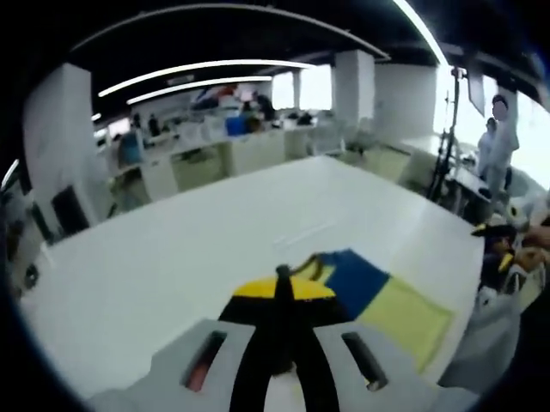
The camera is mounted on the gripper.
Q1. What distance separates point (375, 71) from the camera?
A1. 3.6 m.

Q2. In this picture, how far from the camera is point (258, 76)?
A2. 5.3 m.

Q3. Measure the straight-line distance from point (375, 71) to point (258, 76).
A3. 3.9 m.

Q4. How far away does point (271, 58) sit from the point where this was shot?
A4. 4.3 m.

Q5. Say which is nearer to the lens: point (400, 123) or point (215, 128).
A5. Point (215, 128).

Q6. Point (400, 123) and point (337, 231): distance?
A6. 4.9 m.

